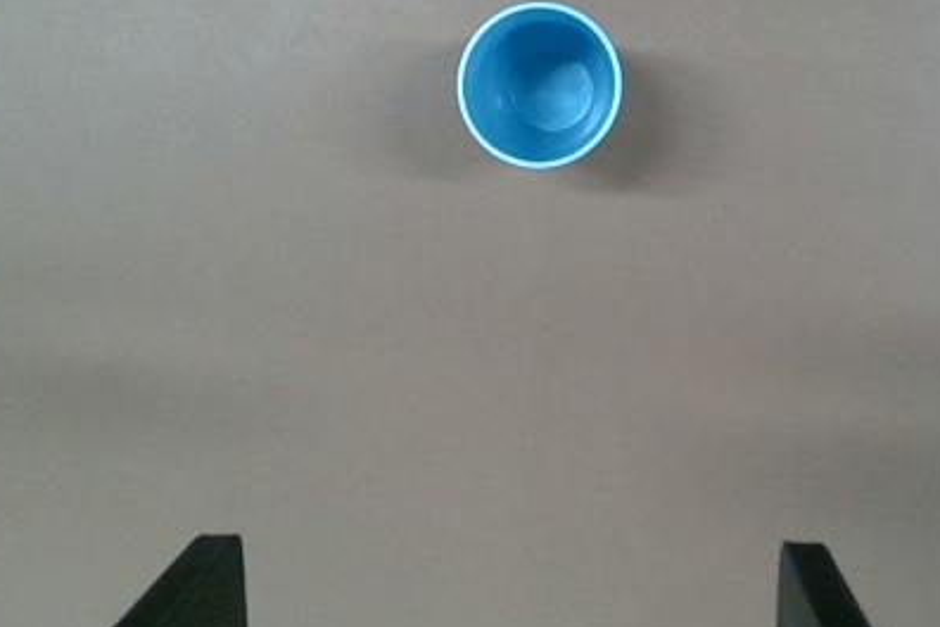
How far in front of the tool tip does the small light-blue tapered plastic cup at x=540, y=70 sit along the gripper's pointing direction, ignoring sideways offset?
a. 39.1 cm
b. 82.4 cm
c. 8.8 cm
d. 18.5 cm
a
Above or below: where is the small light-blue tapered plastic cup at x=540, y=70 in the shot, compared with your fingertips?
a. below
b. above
b
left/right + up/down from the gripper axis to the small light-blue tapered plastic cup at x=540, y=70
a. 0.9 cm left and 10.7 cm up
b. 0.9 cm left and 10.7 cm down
a
